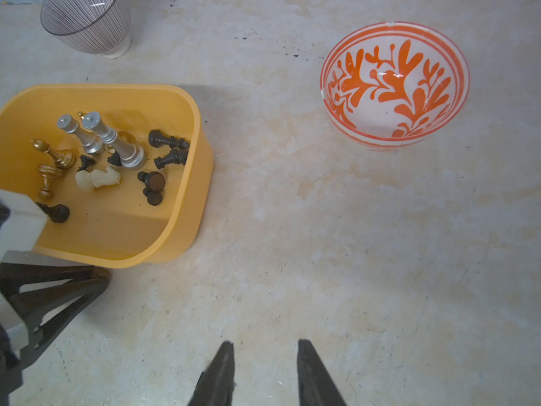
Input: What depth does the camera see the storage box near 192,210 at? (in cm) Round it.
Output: approx. 21 centimeters
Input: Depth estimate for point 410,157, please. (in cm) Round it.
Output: approx. 23 centimeters
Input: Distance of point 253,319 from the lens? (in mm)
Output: approx. 207 millimeters
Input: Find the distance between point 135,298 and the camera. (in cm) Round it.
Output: approx. 23 centimeters
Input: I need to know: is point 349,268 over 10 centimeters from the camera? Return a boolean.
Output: true
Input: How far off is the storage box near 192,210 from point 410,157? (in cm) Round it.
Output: approx. 22 centimeters
